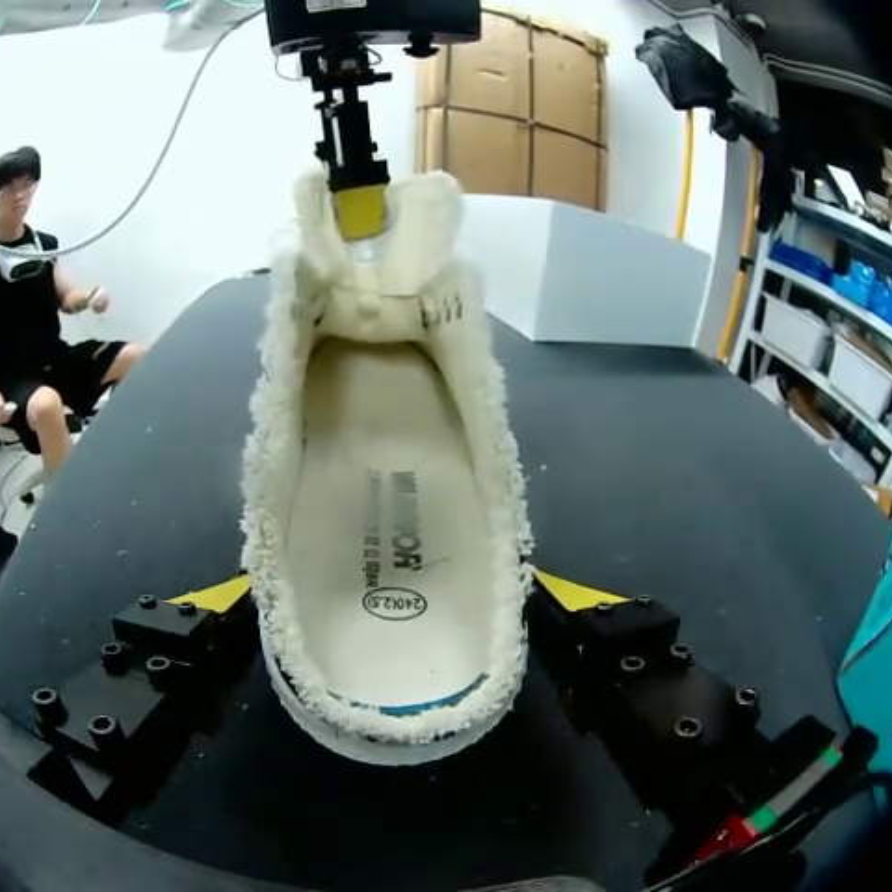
For the sneaker, the width is 7.5 centimetres.
The sneaker has a depth from the camera of 12.3 centimetres.
